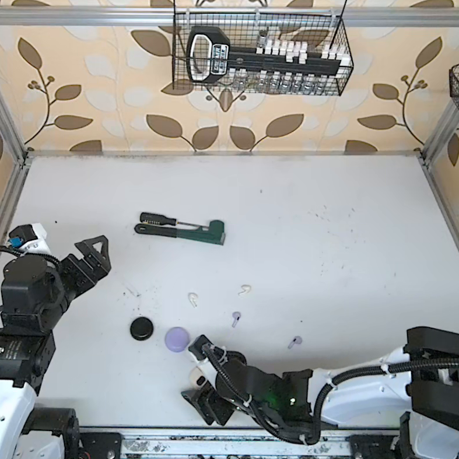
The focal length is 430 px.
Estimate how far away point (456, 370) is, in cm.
49.6
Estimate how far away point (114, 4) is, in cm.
93.0
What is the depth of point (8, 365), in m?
0.525
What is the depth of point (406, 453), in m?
0.653
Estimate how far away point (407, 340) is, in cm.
49.7
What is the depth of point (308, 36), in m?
0.956
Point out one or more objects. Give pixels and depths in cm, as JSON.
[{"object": "socket set rail in basket", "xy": [272, 63], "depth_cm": 84.6}]
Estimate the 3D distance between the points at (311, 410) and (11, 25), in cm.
96.9
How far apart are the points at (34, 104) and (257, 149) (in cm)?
62.7
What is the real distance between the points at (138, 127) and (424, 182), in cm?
79.6
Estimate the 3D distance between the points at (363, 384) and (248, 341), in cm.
39.5
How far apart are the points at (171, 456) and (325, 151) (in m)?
0.869
